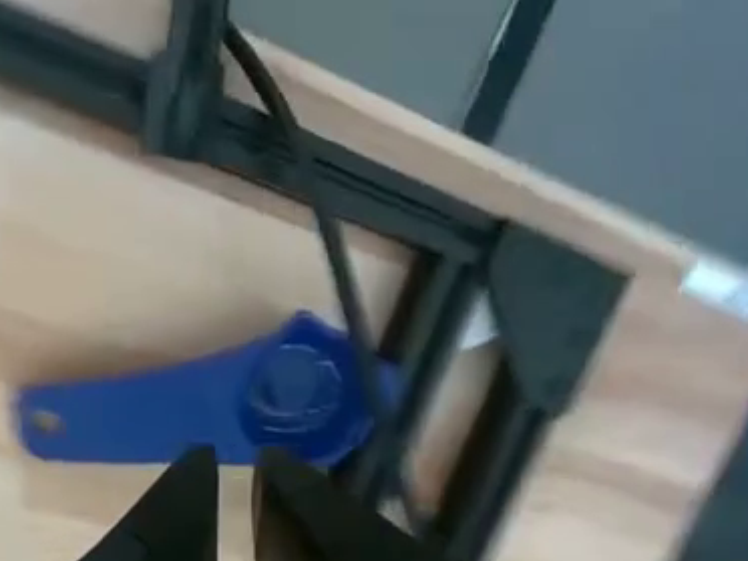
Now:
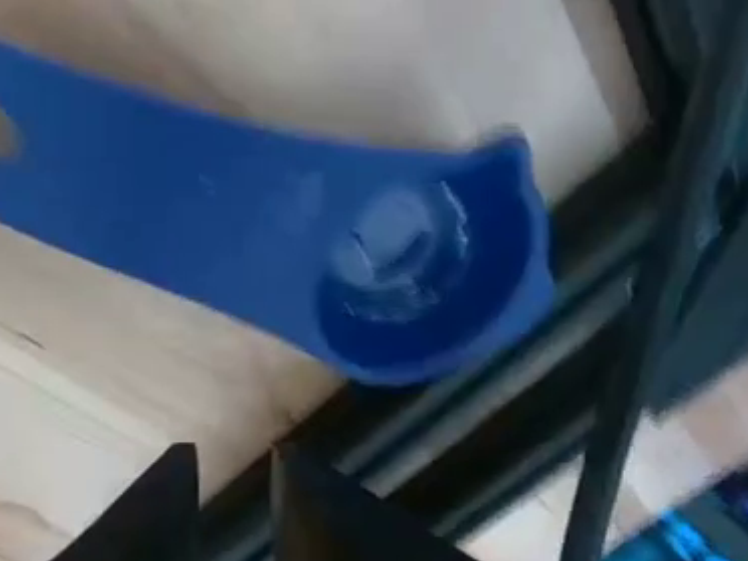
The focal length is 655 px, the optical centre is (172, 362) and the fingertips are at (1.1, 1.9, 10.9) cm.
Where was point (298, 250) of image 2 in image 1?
[220, 405]
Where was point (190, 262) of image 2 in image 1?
[167, 433]
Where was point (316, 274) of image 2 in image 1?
[235, 412]
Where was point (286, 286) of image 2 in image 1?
[220, 424]
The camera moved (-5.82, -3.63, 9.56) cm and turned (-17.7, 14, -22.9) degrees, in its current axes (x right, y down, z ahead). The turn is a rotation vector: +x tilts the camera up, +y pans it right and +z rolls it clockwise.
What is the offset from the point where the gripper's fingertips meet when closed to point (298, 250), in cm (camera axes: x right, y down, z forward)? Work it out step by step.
Same point in image 1: (220, 405)
Lens distortion: small
With the camera's turn undone = (220, 405) rotated by (17.7, -14, 22.9) degrees = (81, 186)
Disparity in x = 81 - 298 = -217 px
Pixels from centre = 81 - 172 = -91 px
Depth = (focal length · move right - pixels from centre · move ahead) / disparity = (655 · (-5.82) - (-91) · 9.56) / (-217) = (-3812.1 - (-869.96)) / (-217) = -2942.14 / (-217) = 13.6 cm
Right of the camera = (x - centre x) · depth / focal length = (298 - 172) · 13.6 / 655 = 2.6 cm
Down from the camera = (y - centre y) · depth / focal length = (250 - 362) · 13.6 / 655 = -2.3 cm
From the fingertips = (right, down, depth) - fingertips = (2.6, -2.3, 13.6) - (1.1, 1.9, 10.9) = (1.5, -4.2, 2.7) cm
Between the fingers? no
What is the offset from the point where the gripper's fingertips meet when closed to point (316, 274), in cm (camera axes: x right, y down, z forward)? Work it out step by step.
Same point in image 1: (235, 412)
Lens distortion: small
With the camera's turn undone = (235, 412) rotated by (17.7, -14, 22.9) degrees = (93, 200)
Disparity in x = 93 - 316 = -223 px
Pixels from centre = 93 - 172 = -79 px
Depth = (focal length · move right - pixels from centre · move ahead) / disparity = (655 · (-5.82) - (-79) · 9.56) / (-223) = (-3812.1 - (-755.24)) / (-223) = -3056.86 / (-223) = 13.7 cm
Right of the camera = (x - centre x) · depth / focal length = (316 - 172) · 13.7 / 655 = 3.0 cm
Down from the camera = (y - centre y) · depth / focal length = (274 - 362) · 13.7 / 655 = -1.8 cm
From the fingertips = (right, down, depth) - fingertips = (3.0, -1.8, 13.7) - (1.1, 1.9, 10.9) = (1.9, -3.7, 2.8) cm
Between the fingers? no
